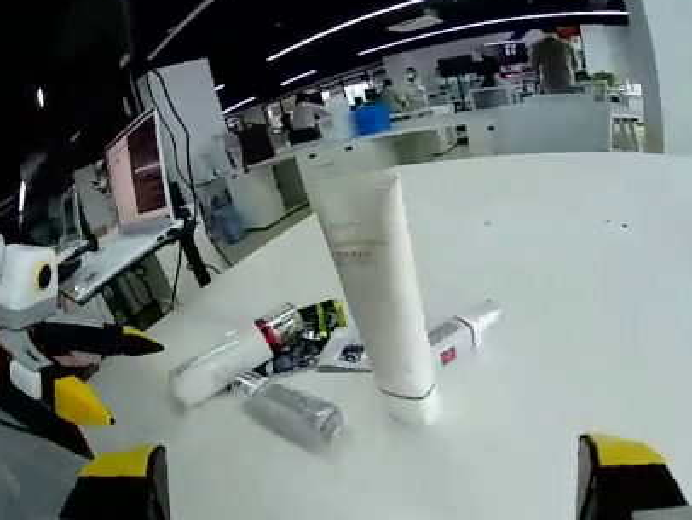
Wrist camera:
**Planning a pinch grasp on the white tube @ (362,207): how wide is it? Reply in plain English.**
The real-world width of the white tube @ (362,207) is close to 45 millimeters.

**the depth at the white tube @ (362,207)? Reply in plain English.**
Relative to the camera, the white tube @ (362,207) sits at a depth of 192 millimeters.

